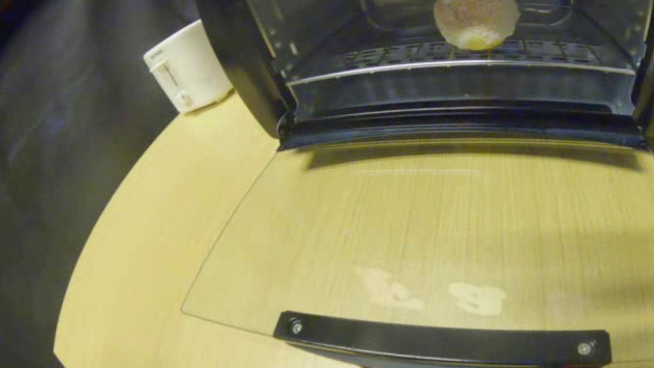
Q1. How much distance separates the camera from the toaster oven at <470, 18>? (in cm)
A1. 17.6 centimetres

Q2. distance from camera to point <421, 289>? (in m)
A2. 0.154 metres

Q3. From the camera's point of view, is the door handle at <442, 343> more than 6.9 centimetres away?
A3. yes

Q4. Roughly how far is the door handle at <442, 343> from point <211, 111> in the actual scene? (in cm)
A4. 44.3 centimetres

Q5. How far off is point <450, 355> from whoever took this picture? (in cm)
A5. 11.3 centimetres

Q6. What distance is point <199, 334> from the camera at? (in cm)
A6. 18.9 centimetres

